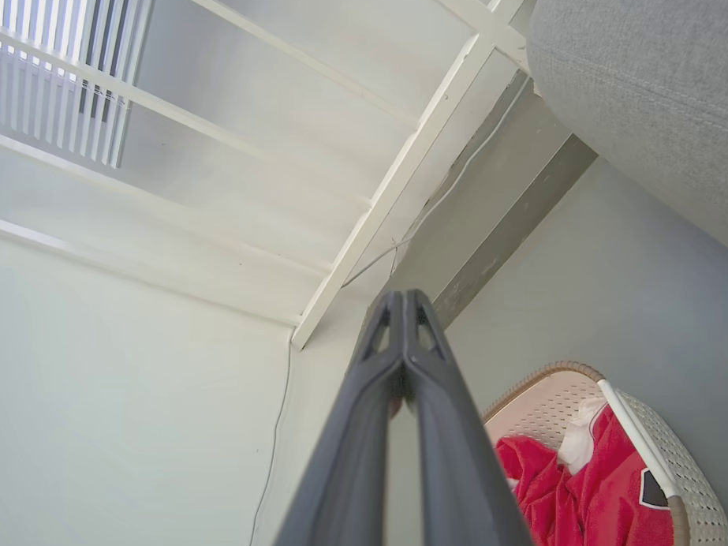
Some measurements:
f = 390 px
Let me know whether the point at column 375, row 77 is farther from the camera than 400 millimetres. -> Yes
Going by depth from the camera, is the point at column 689, row 518 the nearer one relative to the point at column 325, row 314? -> Yes
distance camera the point at column 233, row 162
No need to be exact. Spell it out. -> Nine hundred ninety-three millimetres
depth from camera for the point at column 420, row 207
No need to be exact. Spell it out. -> One thousand ninety-six millimetres
In terms of distance to the camera, which is greater: the point at column 520, row 266 or the point at column 588, row 197? -> The point at column 520, row 266
Give the 3D distance separating the point at column 588, row 197 and the point at column 420, row 207. No need to be exact. Spell it out. -> Five hundred twenty-four millimetres
Between the point at column 233, row 162 and the point at column 325, row 314, how far is it? No need to be exact. Spell it out. -> Four hundred seventy-three millimetres
